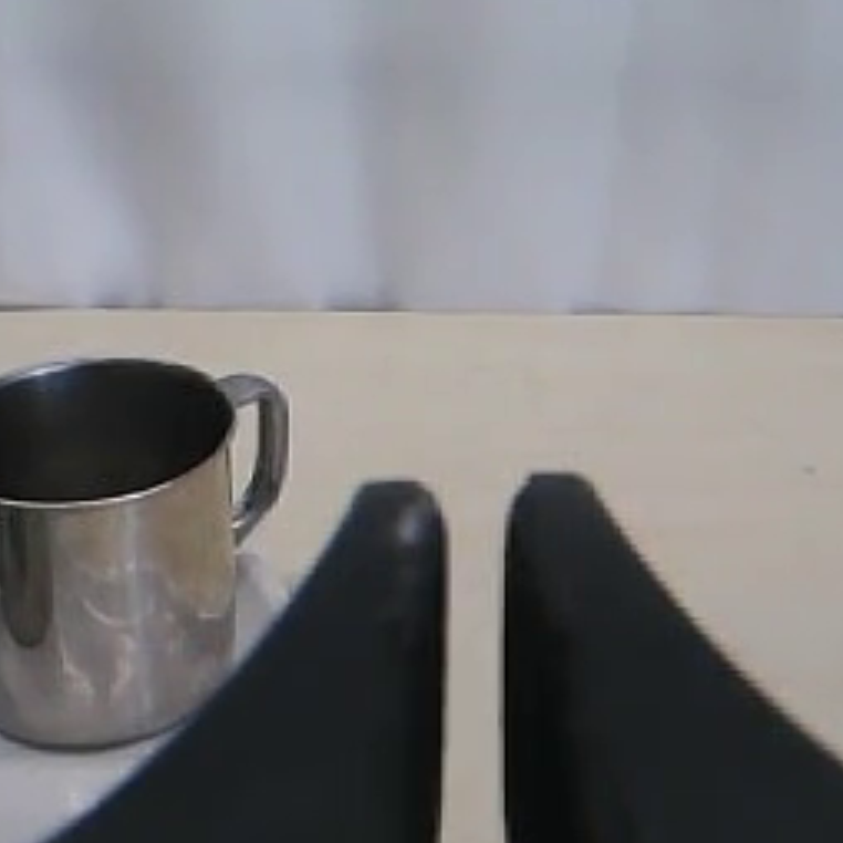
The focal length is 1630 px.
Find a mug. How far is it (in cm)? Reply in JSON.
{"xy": [97, 522], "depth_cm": 41.8}
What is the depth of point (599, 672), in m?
0.087
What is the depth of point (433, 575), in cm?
10.0
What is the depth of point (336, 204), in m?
0.715
